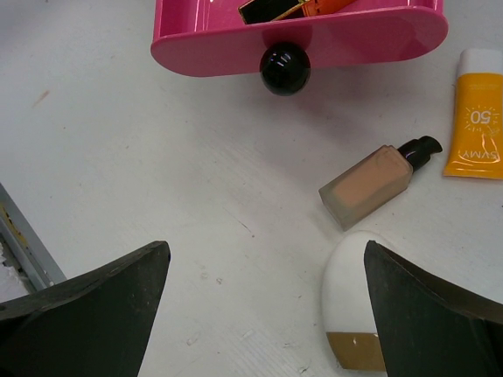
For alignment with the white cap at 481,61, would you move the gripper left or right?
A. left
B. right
B.
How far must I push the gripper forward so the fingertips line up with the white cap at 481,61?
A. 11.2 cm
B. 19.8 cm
B.
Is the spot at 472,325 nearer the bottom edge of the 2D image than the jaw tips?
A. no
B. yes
B.
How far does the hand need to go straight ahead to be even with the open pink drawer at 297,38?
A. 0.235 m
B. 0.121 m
B.
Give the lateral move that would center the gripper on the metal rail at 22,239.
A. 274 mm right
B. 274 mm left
B.
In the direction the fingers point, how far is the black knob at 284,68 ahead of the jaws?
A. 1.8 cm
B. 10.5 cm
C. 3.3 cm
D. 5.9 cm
B.
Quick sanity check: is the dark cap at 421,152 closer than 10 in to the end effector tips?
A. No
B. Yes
B.
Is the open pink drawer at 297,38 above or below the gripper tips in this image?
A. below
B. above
B.
